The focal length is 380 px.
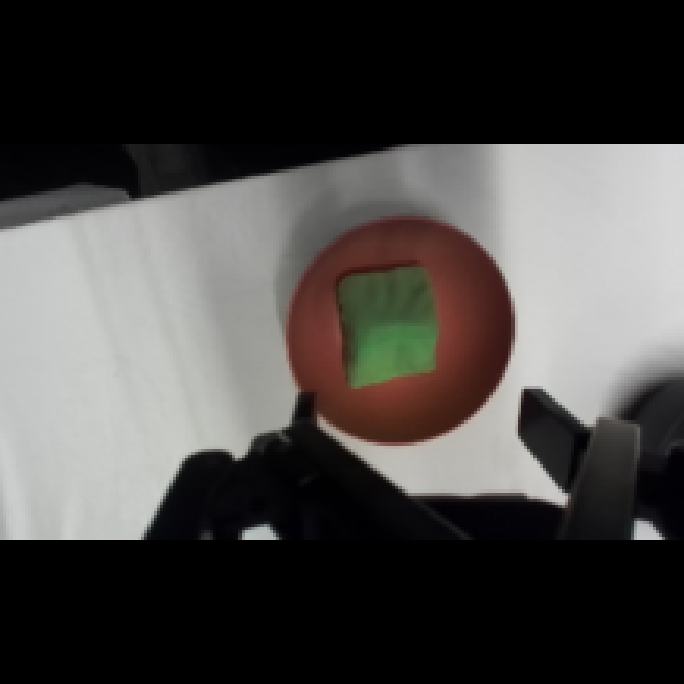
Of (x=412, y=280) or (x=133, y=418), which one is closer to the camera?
(x=412, y=280)

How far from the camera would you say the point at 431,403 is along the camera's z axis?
0.321 metres

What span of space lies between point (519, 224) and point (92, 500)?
0.461 m

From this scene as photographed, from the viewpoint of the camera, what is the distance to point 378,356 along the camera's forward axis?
0.308 m

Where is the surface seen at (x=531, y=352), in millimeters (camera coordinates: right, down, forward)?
(181, 11, 361)

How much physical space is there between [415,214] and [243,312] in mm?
170

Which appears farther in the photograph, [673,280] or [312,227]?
[673,280]

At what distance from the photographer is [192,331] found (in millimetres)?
327

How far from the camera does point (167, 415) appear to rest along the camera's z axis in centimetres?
34.1

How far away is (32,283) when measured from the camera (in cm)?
30.7

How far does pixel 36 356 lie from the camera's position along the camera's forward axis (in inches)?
12.56

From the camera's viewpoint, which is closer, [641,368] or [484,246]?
[484,246]

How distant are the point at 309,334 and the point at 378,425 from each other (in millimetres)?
94

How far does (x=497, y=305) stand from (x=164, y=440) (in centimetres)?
31.0

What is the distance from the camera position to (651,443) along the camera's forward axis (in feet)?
1.082

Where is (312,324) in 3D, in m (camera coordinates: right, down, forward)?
(-0.025, -0.014, 0.315)

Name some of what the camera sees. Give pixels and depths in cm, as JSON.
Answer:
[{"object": "pink bowl", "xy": [469, 290], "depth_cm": 31.2}, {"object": "green triangle", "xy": [387, 324], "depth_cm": 30.1}]

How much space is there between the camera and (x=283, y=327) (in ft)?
1.096
